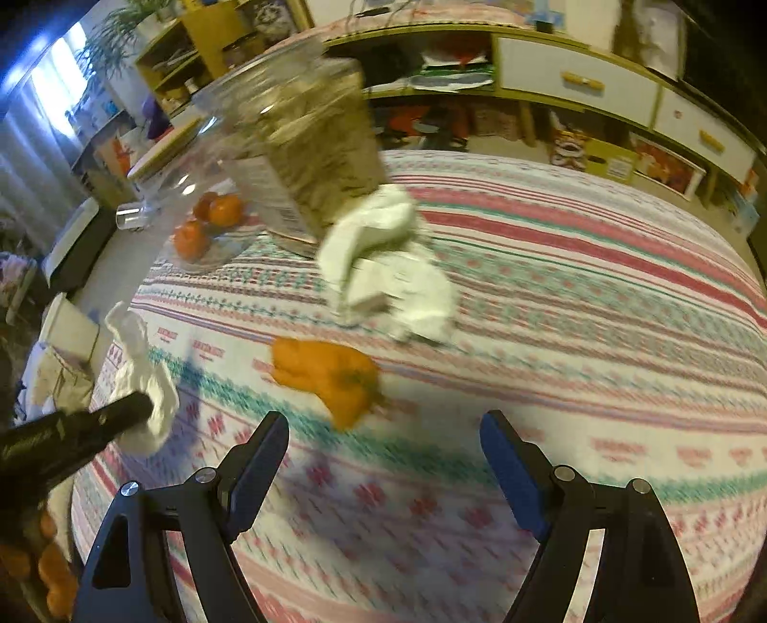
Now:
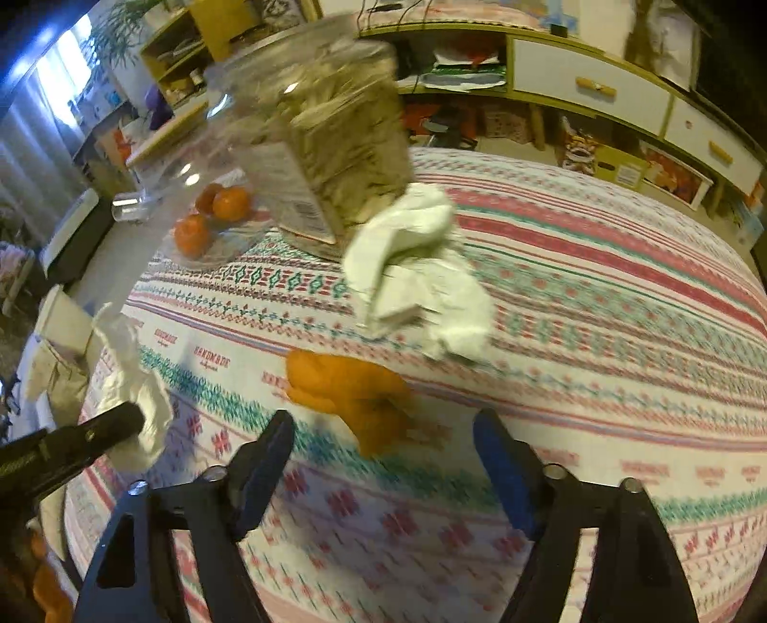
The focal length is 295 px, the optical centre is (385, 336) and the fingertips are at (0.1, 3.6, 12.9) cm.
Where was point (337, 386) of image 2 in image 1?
[315, 369]
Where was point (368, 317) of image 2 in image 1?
[340, 305]
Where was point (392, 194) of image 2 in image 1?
[365, 196]
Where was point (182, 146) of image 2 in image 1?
[181, 157]
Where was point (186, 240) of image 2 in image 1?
[185, 245]
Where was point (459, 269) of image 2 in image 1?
[422, 259]
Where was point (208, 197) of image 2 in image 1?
[204, 205]
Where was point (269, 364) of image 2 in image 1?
[258, 353]
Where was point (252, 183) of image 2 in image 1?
[242, 192]
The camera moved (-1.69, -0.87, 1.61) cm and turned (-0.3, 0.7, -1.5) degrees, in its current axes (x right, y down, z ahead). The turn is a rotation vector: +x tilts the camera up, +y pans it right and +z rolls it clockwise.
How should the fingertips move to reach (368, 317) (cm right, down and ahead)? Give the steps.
In image 1: (340, 305)
Lens distortion: small
Without the rotation = (340, 305) rotated by (0.3, -0.7, 1.5) degrees = (337, 302)
Shift in x = 337 - 368 = -31 px
Pixels from centre = 337 - 385 = -48 px
Depth = (focal length * move right - pixels from centre * move ahead) / shift = (295 * (-1.69) - (-48) * 1.61) / (-31) = (-498.55 - (-77.28)) / (-31) = -421.27 / (-31) = 13.6 cm
Right of the camera = (x - centre x) * depth / focal length = (368 - 385) * 13.6 / 295 = -0.8 cm
Down from the camera = (y - centre y) * depth / focal length = (317 - 336) * 13.6 / 295 = -0.9 cm
Offset = (right, down, depth) - fingertips = (-0.8, -0.9, 13.6) - (0.1, 3.6, 12.9) = (-0.9, -4.5, 0.7) cm
Between the fingers? no
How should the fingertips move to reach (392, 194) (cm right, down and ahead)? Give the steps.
In image 1: (365, 196)
Lens distortion: small
Without the rotation = (365, 196) rotated by (0.3, -0.7, 1.5) degrees = (365, 193)
Shift in x = 365 - 392 = -27 px
Pixels from centre = 365 - 385 = -20 px
Depth = (focal length * move right - pixels from centre * move ahead) / shift = (295 * (-1.69) - (-20) * 1.61) / (-27) = (-498.55 - (-32.2)) / (-27) = -466.35 / (-27) = 17.3 cm
Right of the camera ≈ 0.5 cm
Down from the camera ≈ -9.1 cm
Offset = (right, down, depth) - fingertips = (0.5, -9.1, 17.3) - (0.1, 3.6, 12.9) = (0.4, -12.7, 4.4) cm
Between the fingers? no
